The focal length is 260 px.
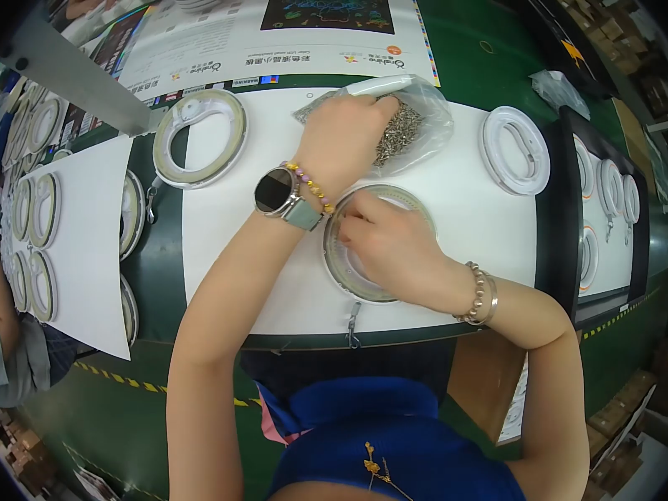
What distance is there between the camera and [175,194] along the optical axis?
0.889 feet

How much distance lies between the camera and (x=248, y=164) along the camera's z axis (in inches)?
10.76

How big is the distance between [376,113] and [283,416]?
445 millimetres

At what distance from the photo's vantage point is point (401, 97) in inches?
10.74

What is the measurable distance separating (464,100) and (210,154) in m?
0.441

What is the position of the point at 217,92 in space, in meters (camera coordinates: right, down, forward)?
(-0.145, -0.197, 0.249)

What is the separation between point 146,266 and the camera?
273mm

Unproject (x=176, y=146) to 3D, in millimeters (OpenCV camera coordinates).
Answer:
(-203, -136, 266)

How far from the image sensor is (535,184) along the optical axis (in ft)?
0.934

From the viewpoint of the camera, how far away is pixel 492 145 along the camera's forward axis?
27.7cm

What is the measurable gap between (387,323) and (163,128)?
0.374 m

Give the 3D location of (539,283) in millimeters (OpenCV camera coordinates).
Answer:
(322, 49, 303)

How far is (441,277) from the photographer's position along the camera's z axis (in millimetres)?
196

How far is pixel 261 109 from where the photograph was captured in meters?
0.276

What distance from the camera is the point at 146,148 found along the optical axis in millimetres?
264
